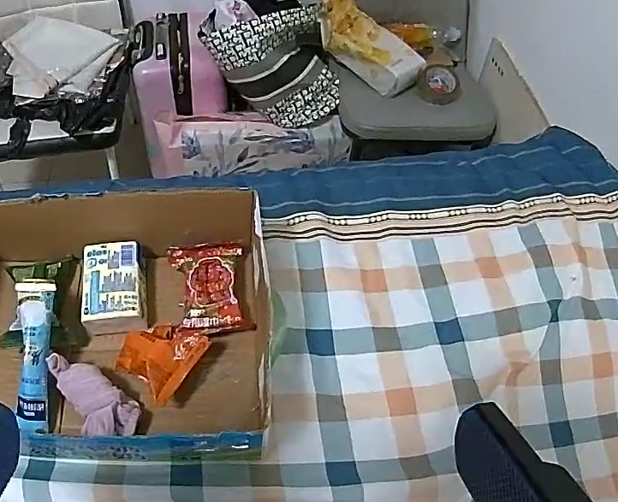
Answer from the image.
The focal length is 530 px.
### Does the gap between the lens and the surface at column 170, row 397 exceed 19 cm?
yes

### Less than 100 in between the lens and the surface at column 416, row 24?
yes

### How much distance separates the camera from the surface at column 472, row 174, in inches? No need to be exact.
27 in

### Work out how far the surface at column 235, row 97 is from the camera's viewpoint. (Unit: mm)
1301 mm

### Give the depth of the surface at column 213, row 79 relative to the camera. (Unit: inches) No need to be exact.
48 in

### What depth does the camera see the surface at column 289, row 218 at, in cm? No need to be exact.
63 cm

